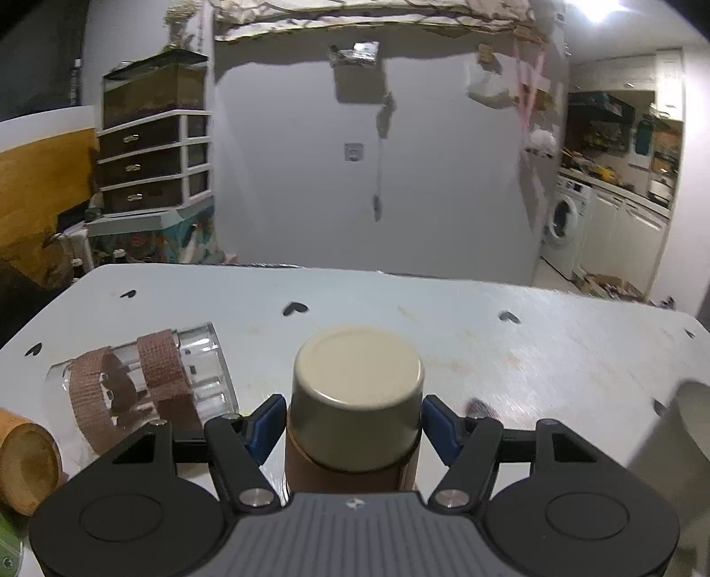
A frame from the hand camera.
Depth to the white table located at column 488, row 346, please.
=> 12.9 in
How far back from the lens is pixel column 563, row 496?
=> 2.1 in
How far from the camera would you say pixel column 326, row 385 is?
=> 4.8 in
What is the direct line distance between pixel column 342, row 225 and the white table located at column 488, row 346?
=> 31.3 in
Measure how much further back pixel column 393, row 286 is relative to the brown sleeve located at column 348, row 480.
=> 12.0 in
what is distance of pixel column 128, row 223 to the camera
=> 29.1 in
